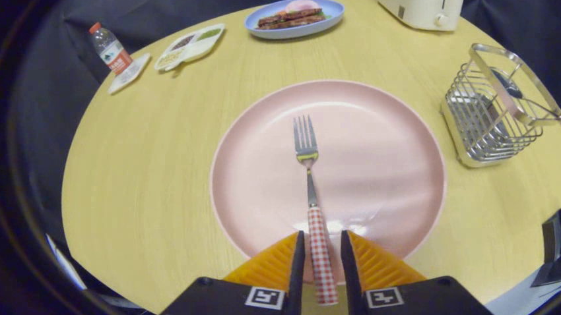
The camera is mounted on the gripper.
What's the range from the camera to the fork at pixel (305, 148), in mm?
Approximately 196 millimetres.
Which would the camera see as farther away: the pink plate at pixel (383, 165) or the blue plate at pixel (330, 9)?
The blue plate.
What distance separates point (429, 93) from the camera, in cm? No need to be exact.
Approximately 20 centimetres.
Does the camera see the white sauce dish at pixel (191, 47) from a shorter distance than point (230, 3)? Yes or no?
Yes.
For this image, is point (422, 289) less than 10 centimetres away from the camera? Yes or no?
Yes.
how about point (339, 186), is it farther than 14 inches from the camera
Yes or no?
No.
